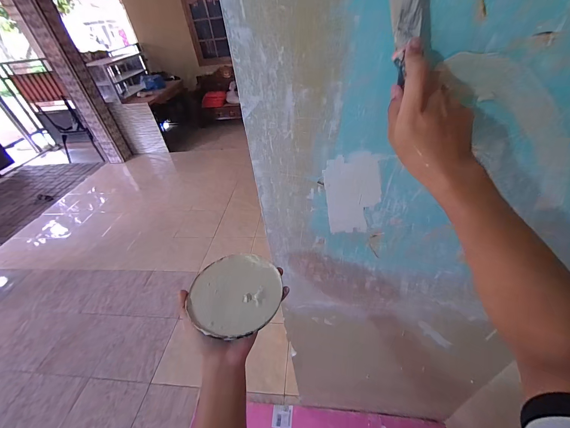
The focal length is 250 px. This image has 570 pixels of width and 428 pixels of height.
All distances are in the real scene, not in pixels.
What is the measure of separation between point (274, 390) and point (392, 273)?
1.257m

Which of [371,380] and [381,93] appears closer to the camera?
[381,93]

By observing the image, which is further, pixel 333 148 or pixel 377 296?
pixel 377 296

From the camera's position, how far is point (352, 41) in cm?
31.3

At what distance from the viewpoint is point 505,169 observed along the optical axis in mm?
393

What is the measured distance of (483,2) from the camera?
278 mm

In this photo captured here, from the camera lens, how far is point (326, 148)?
0.404 meters

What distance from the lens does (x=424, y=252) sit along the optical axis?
53.4 centimetres

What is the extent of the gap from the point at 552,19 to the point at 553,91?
0.289ft

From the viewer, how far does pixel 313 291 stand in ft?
2.178

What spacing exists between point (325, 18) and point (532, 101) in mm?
290

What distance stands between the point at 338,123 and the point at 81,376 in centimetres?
204.0

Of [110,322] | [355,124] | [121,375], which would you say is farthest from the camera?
[110,322]

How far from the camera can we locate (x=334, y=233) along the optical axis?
523mm

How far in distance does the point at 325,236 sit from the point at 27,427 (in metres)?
1.948

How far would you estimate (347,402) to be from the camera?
51.01 inches

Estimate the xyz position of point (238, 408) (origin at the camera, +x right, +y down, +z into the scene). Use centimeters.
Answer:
(-6.8, 28.0, 36.9)

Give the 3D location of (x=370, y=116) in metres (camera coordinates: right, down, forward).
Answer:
(0.123, -0.140, 0.367)

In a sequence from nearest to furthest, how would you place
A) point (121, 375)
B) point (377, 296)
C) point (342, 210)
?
point (342, 210) → point (377, 296) → point (121, 375)

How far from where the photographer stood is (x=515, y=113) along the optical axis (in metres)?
0.345

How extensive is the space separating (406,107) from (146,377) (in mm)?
1905

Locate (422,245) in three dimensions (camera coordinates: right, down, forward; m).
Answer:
(0.282, 0.064, 0.521)

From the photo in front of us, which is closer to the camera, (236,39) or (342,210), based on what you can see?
(236,39)
